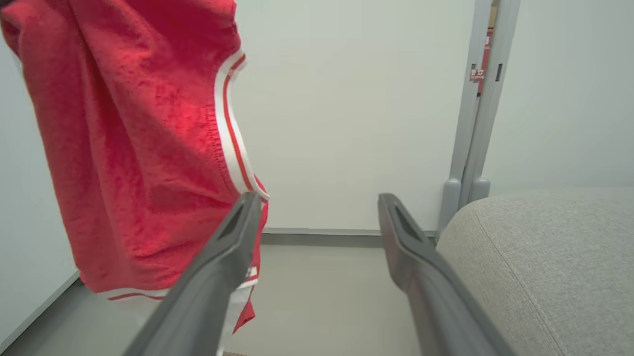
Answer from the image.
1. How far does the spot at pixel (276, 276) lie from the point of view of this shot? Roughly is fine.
31 inches
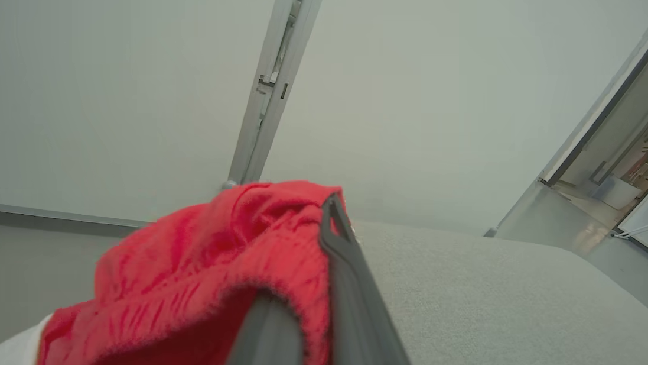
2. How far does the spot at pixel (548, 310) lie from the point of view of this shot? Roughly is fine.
21 inches
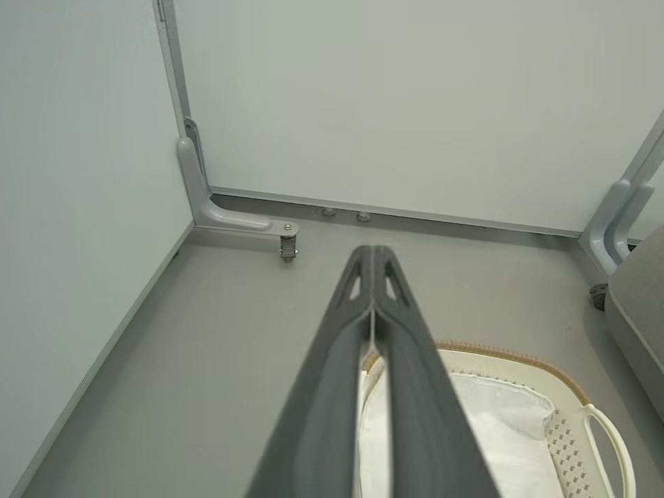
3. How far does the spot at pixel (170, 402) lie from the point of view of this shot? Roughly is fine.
21 inches
